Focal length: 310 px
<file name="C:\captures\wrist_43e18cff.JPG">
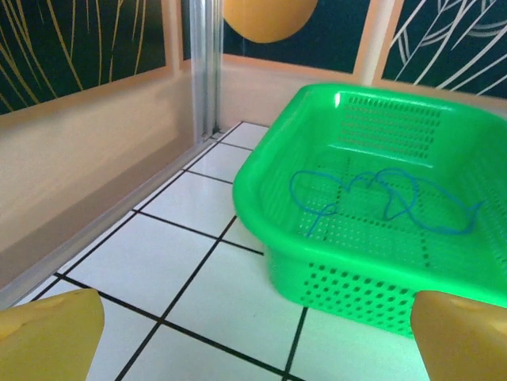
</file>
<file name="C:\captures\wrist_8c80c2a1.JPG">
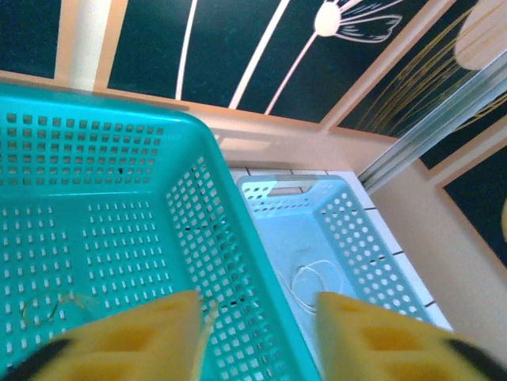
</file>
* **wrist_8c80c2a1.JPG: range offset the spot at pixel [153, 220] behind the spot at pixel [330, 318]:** 28 centimetres.
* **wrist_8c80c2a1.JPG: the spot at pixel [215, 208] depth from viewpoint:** 31 centimetres.
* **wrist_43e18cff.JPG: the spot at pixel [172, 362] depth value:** 21 centimetres.
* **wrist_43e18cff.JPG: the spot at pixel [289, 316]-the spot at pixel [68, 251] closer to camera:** The spot at pixel [289, 316].
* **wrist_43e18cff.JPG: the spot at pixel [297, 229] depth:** 33 centimetres.
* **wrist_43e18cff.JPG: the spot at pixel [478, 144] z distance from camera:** 40 centimetres.
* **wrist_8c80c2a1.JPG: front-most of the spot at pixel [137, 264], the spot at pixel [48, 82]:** The spot at pixel [48, 82].
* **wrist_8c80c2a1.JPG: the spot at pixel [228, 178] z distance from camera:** 32 centimetres.
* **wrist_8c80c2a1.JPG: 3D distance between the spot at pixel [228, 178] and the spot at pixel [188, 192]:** 5 centimetres.
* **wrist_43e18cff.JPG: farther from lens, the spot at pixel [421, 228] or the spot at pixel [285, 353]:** The spot at pixel [421, 228].
